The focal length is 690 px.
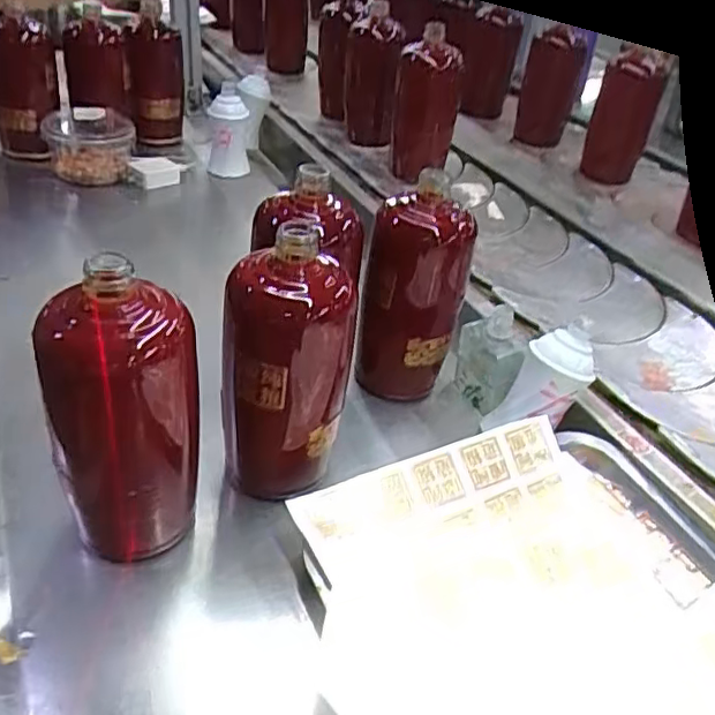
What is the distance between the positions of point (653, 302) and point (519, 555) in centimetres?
39.5

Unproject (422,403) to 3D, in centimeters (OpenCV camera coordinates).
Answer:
(5.7, 4.0, 60.6)

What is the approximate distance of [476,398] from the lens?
2.011 ft

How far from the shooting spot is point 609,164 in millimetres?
1029

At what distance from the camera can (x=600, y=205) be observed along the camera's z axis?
3.058 feet

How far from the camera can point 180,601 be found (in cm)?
41.3

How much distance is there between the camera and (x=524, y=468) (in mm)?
510

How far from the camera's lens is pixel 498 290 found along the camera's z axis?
71.5 centimetres

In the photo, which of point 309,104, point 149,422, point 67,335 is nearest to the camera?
point 67,335

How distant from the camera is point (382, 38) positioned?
3.366 ft

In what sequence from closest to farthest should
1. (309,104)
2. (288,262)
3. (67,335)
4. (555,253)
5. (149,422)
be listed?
1. (67,335)
2. (288,262)
3. (149,422)
4. (555,253)
5. (309,104)

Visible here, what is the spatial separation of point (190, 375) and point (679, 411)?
0.41 metres

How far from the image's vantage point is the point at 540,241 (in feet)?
2.77

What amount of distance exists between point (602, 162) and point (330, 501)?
0.79 m

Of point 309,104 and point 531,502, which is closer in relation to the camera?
point 531,502

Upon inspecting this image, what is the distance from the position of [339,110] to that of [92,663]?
1.04 metres

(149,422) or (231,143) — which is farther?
(231,143)

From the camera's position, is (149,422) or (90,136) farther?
(90,136)

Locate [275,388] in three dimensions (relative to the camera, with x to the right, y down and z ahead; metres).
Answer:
(-0.051, 0.019, 0.425)

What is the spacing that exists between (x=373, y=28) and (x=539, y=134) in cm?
34.6

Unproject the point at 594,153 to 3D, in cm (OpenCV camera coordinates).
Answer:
(35.5, -30.5, 103.3)

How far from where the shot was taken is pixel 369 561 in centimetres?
42.9

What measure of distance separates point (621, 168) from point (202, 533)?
856 mm
